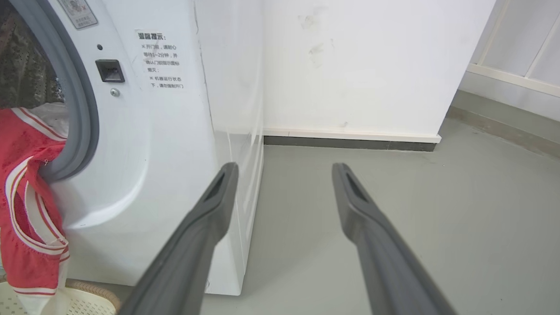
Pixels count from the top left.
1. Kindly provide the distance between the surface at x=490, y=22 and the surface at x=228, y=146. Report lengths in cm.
140.1 cm
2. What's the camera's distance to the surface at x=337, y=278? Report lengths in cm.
55.2 cm
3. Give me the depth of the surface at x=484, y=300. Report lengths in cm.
51.0 cm
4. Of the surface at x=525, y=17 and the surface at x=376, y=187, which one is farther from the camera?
the surface at x=525, y=17
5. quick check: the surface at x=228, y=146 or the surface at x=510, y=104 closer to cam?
the surface at x=228, y=146
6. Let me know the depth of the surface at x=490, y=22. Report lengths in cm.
104.6 cm
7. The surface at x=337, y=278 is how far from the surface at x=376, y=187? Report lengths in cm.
35.0 cm
